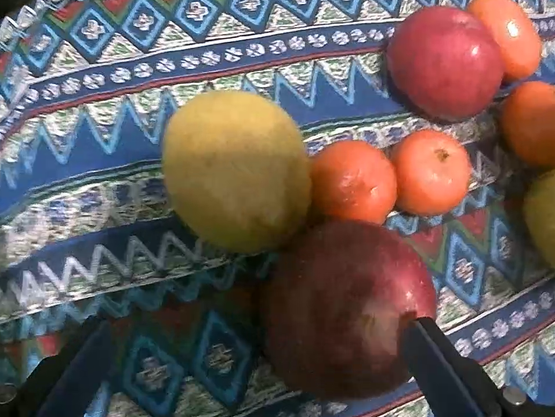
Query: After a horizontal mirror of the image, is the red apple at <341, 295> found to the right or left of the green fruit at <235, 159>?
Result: left
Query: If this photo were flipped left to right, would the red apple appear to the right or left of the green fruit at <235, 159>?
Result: left
